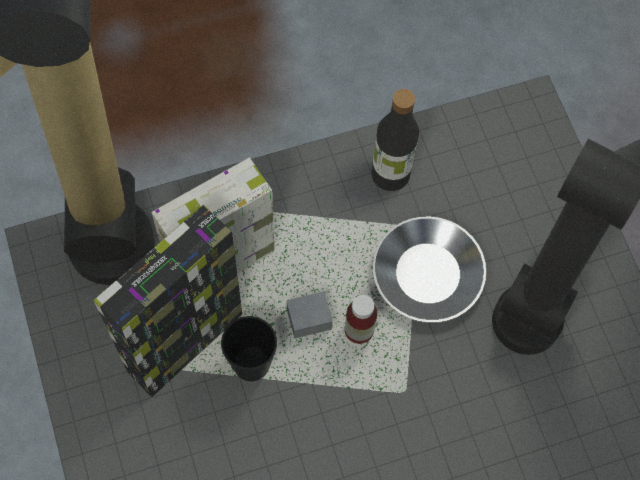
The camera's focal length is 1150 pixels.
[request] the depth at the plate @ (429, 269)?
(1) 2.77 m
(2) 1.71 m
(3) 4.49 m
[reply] 2
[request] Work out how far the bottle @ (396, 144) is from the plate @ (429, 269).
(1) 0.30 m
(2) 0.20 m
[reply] 2
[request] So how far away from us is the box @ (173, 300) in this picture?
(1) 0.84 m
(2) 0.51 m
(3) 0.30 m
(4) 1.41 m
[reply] 4
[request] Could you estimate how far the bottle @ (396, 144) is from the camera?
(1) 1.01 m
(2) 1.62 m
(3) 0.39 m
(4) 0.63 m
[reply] 2
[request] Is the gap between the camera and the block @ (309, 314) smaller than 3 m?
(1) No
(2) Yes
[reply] 2
